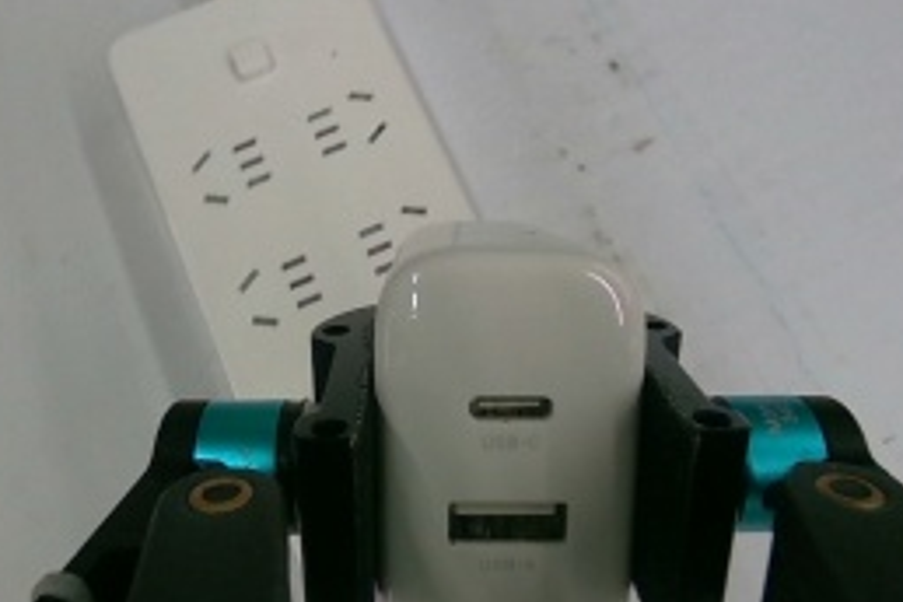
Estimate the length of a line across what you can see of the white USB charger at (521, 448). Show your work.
Actual span ≈ 2.9 cm
Opposite edges: (383, 448), (635, 448)
Apparent span = 635 − 383 = 252 px
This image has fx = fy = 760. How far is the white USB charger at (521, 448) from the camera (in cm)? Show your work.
Depth = focal length × actual span ÷ apparent span = 760 × 2.9 ÷ 252 = 8.7 cm
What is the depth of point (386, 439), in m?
0.088
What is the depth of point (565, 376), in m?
0.086
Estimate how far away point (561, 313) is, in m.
0.085
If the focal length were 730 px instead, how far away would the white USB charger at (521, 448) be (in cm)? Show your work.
Depth = focal length × actual span ÷ apparent span = 730 × 2.9 ÷ 252 = 8.4 cm
